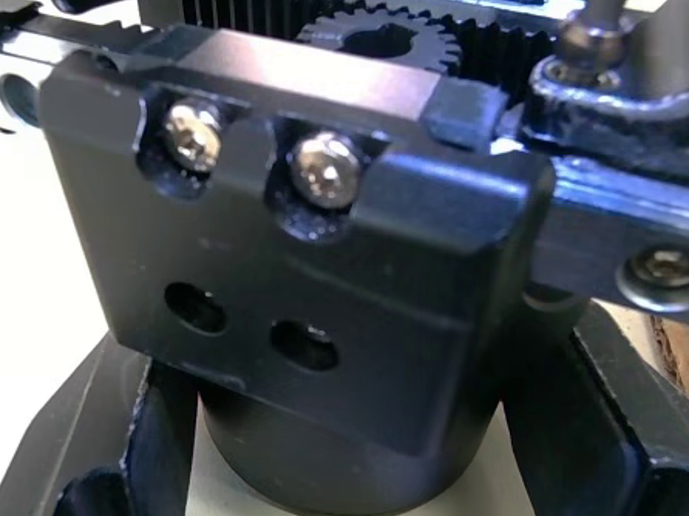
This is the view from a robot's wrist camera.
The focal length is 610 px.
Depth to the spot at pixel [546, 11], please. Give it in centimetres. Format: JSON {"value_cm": 6.5}
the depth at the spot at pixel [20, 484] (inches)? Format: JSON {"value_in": 2.2}
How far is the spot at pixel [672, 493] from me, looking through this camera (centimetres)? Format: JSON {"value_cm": 6.0}
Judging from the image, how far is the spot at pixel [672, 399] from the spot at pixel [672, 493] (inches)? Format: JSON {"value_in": 0.4}
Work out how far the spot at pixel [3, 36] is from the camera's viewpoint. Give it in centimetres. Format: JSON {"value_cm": 5.8}
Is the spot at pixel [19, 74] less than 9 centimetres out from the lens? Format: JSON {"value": true}
